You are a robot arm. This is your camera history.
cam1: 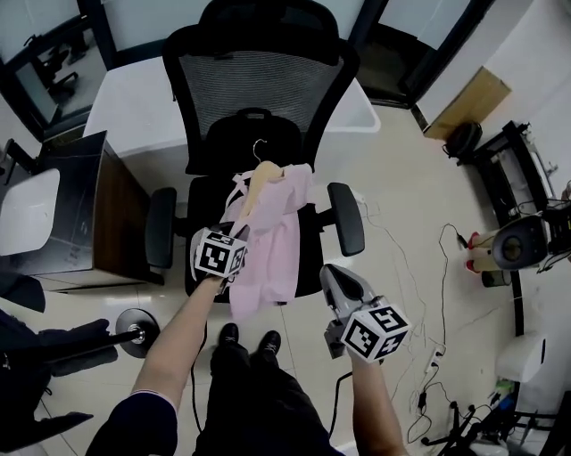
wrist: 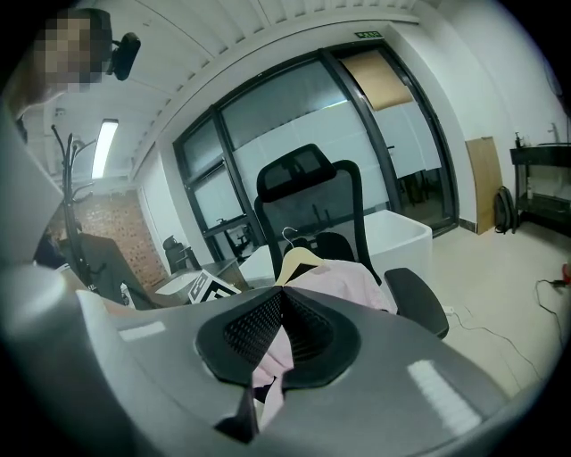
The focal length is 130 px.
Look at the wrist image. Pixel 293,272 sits 0.35 meters from the camera.
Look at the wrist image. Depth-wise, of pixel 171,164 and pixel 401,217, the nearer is pixel 401,217.
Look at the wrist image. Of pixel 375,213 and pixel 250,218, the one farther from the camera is pixel 250,218.
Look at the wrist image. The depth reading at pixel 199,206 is 1.91 meters.
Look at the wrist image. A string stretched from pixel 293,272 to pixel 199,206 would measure 2.11 meters.
